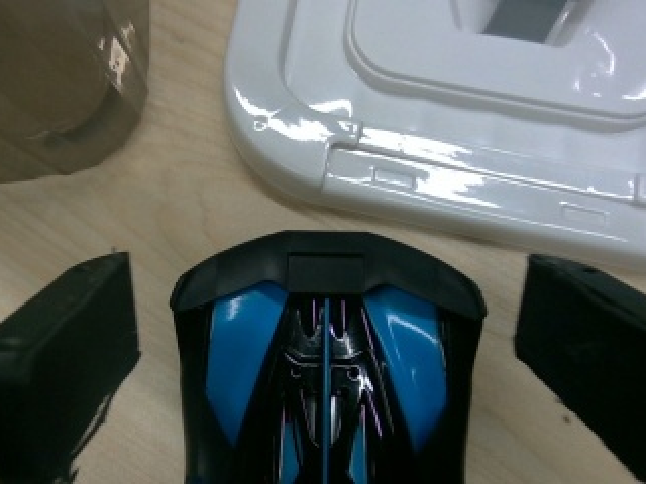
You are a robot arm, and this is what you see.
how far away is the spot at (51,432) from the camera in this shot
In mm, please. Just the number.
59
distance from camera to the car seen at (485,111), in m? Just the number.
0.136
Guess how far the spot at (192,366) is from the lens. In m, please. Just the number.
0.096
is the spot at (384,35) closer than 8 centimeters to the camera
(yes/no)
No
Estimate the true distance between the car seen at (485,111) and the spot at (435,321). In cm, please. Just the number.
7.2
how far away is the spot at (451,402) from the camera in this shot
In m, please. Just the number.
0.096
